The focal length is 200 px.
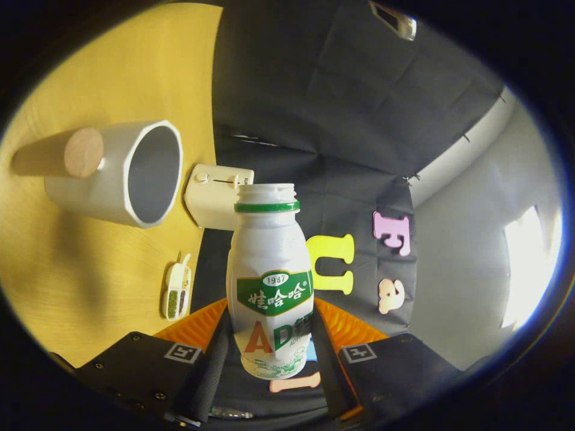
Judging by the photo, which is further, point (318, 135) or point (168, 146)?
point (318, 135)

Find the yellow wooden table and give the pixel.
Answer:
(84,281)

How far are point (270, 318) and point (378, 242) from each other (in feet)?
4.088

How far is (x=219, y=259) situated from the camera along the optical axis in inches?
31.73

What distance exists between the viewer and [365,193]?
1.327m

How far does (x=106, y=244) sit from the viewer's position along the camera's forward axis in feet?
0.578

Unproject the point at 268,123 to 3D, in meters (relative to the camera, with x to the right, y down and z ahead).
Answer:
(-0.102, -0.608, 1.004)

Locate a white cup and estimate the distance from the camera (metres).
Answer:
[126,173], 0.096 metres

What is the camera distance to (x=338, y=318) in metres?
0.106

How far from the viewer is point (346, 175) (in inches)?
52.66

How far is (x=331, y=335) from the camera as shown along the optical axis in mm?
86

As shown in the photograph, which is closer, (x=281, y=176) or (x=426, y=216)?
(x=281, y=176)

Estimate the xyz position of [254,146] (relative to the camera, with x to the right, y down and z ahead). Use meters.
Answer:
(-0.201, -0.503, 1.171)

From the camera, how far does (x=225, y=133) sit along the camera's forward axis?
104.0 cm

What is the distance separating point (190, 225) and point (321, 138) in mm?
974

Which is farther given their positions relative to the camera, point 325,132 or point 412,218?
point 412,218

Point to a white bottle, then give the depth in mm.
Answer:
[269,269], 98 mm

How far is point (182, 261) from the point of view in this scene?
519 mm

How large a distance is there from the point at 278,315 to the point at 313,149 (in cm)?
125.9

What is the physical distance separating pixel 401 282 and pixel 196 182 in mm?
1308

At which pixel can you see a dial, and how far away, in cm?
(202,178), 52.0 cm
